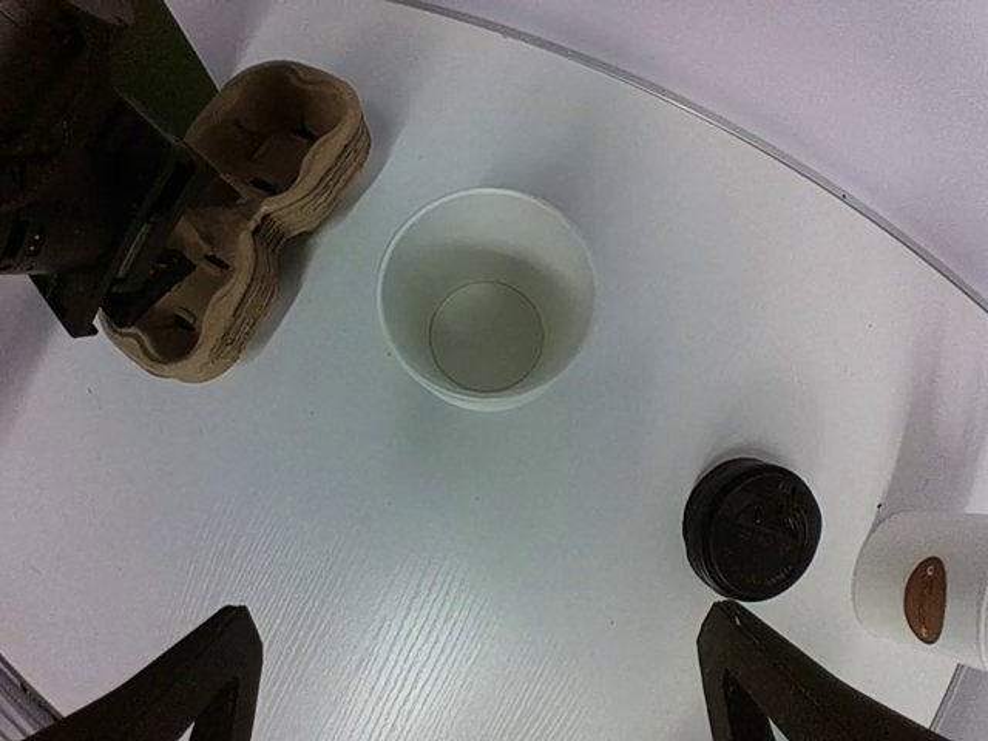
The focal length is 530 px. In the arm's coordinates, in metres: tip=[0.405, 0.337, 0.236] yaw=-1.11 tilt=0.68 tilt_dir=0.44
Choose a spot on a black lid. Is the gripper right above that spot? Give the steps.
Black lid: pixel (752, 524)
Going straight down, the gripper lands at: (476, 535)
Gap right in the picture ≈ 0.168 m
Gap up in the picture ≈ -0.001 m
Picture right, in the arm's axes = (cos(yaw), sin(yaw)) = (cos(-1.11), sin(-1.11)) = (0.445, -0.896)
Picture up, in the arm's axes = (-sin(yaw), cos(yaw)) = (0.896, 0.445)
Move = gap right × picture right + gap up × picture up = 0.168 × (0.445, -0.896) + (-0.001) × (0.896, 0.445) = (0.074, -0.151) m
Target = tip + move = (0.405, 0.337) + (0.074, -0.151) = (0.479, 0.186) m
Distance to move = √(0.074² + (-0.151)²) = 0.168 m
Lined up (within 0.02 m)? 0.168 ≥ 0.02, so no
